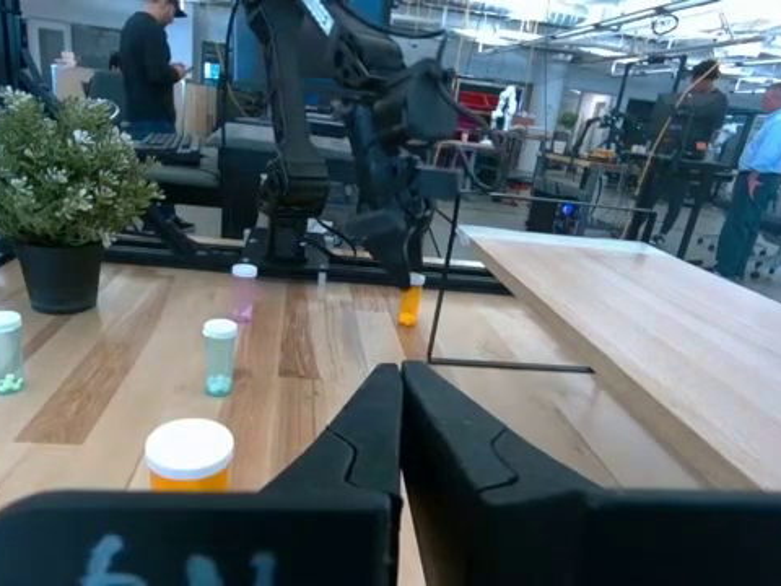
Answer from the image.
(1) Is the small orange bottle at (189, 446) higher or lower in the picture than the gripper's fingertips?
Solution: In the picture, the small orange bottle at (189, 446) appears lower than the gripper's fingertips.
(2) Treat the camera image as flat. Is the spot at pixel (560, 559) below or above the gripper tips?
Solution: The spot at pixel (560, 559) appears below the gripper tips in the camera image.
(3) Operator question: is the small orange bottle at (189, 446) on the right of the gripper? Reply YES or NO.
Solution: NO.
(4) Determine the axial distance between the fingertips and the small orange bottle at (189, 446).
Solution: Along the gripper's pointing direction, the small orange bottle at (189, 446) lies ahead of the fingertips by 5.2 in.
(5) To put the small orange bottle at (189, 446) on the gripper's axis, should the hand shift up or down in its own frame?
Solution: To aim directly at the small orange bottle at (189, 446), the end effector must shift, in its own frame, down.
